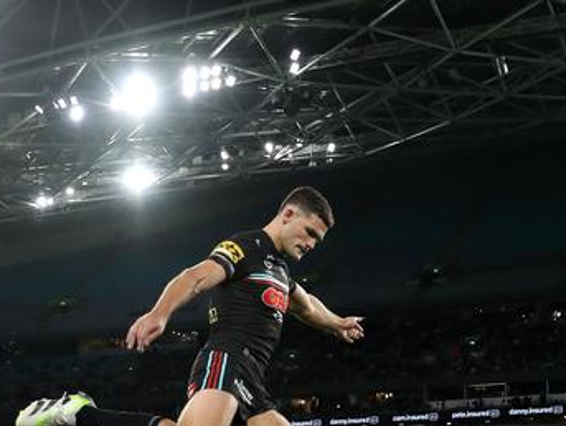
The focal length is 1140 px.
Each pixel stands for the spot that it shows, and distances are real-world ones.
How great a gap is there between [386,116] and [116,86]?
14082 mm

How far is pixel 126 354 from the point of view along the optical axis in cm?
6130

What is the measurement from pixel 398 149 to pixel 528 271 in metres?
8.60

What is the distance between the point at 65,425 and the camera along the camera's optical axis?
8.02 m

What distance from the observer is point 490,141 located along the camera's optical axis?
5600 centimetres

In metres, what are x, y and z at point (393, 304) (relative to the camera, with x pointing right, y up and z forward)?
(5.17, -4.30, 54.28)

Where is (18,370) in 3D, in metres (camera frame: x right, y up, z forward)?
(-14.48, -8.66, 62.05)

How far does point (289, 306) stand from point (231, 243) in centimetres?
113

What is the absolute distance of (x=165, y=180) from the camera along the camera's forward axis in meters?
48.8

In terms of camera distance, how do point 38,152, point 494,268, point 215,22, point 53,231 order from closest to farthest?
point 215,22 < point 38,152 < point 494,268 < point 53,231

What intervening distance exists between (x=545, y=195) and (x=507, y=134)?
5.77 meters

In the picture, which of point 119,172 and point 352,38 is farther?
point 119,172

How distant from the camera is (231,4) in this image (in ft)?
95.9

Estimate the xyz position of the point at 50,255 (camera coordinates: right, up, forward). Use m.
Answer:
(-13.39, -2.43, 65.18)

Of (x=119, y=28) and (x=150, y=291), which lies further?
(x=150, y=291)

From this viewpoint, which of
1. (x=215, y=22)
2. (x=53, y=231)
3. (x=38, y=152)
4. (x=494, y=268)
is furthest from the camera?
(x=53, y=231)

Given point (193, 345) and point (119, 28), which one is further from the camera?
point (193, 345)

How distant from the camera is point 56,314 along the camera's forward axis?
6090 centimetres

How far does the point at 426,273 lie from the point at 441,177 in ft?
24.3

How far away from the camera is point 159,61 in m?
33.5

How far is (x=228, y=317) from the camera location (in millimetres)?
8248

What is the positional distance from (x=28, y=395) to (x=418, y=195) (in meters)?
22.7

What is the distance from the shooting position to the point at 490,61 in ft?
128
